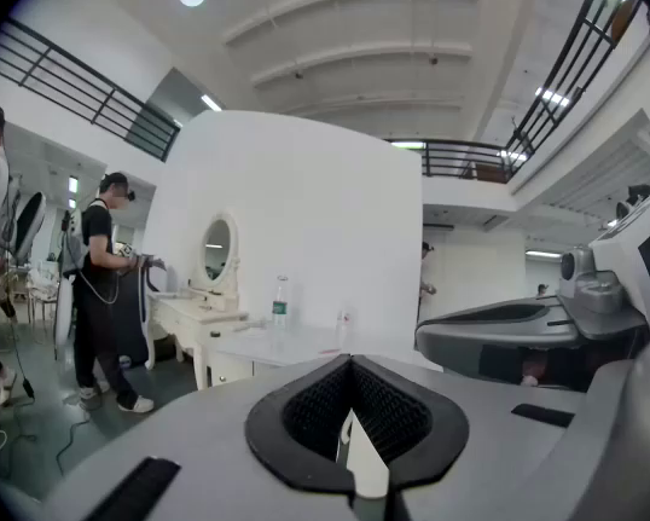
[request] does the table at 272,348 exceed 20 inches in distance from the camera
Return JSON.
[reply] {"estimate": true}
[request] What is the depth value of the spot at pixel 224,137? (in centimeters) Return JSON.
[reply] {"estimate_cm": 187.2}
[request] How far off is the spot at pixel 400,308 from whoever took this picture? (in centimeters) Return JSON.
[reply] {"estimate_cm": 102.3}
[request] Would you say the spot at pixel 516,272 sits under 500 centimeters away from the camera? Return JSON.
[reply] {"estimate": true}
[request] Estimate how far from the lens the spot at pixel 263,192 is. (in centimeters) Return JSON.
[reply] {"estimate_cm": 149.6}
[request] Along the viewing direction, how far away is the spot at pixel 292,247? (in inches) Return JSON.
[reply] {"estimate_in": 52.2}
